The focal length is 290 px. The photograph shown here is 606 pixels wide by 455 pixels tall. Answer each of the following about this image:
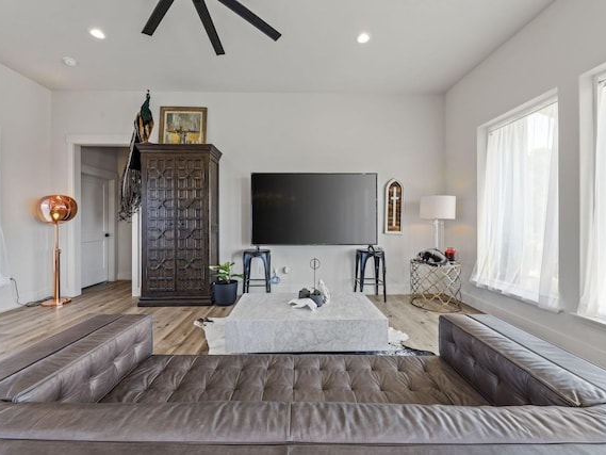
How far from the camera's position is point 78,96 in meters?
4.02

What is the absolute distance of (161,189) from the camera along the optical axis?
3.63 meters

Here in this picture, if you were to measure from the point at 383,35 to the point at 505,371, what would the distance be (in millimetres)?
3078

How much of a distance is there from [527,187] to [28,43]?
5350 mm

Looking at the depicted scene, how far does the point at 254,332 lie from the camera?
2.15 meters

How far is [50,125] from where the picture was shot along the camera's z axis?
3996mm

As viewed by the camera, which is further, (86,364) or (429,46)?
(429,46)

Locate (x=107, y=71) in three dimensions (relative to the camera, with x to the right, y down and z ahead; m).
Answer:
(-2.46, -1.95, 3.54)

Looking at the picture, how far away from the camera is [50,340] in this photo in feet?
3.94

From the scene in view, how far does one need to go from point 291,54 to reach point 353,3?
93 cm

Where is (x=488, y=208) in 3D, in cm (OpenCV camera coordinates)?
(220, -23, 352)

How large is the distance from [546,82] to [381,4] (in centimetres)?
162

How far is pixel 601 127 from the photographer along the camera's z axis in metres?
2.25

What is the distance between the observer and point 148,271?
11.9 feet

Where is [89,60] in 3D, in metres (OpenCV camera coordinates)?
(-2.48, -1.95, 3.28)

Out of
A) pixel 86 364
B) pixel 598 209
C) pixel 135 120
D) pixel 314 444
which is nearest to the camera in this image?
pixel 314 444

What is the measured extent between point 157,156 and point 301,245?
7.36 ft

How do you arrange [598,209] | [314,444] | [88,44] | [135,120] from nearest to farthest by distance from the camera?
[314,444]
[598,209]
[88,44]
[135,120]

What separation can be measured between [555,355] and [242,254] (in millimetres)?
3605

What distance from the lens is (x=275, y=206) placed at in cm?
397

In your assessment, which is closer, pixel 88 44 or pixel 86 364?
pixel 86 364

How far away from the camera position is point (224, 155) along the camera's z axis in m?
4.18

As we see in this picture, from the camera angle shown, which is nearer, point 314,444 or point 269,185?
point 314,444
